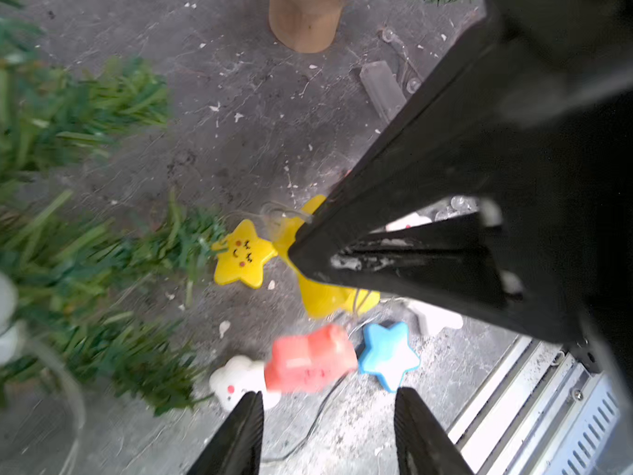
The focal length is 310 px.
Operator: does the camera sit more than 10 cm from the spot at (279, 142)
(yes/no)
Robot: yes
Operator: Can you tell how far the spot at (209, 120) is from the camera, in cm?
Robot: 32.2 cm
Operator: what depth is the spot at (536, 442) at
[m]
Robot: 0.295 m
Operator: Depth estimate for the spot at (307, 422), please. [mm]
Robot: 262 mm
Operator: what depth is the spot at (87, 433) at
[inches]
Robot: 9.2 in
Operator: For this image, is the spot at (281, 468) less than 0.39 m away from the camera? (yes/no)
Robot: yes
